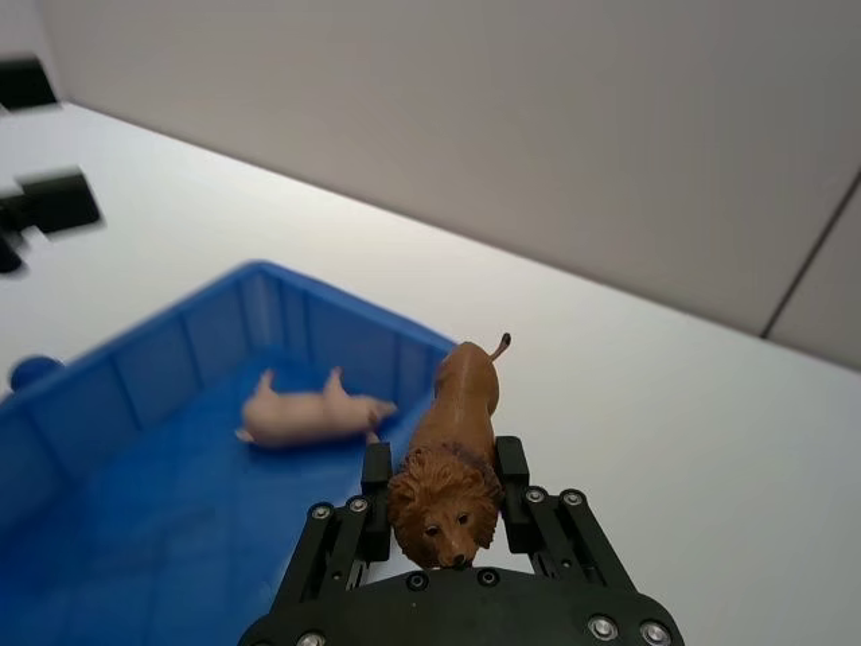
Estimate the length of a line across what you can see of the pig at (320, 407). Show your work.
Physical size ≈ 9.5 cm
Opposite edges: (242, 409), (395, 406)
Size in pixels = √((395 - 242)² + (409 - 406)²) = 153 px
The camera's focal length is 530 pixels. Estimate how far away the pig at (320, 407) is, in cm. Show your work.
Distance = focal length · physical size / size in pixels = 530 · 9.5 / 153 = 32.9 cm
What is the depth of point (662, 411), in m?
0.38
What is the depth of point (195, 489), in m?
0.30
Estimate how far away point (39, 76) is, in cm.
20.9
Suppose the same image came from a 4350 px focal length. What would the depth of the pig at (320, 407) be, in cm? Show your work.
Distance = focal length · physical size / size in pixels = 4350 · 9.5 / 153 = 270.1 cm
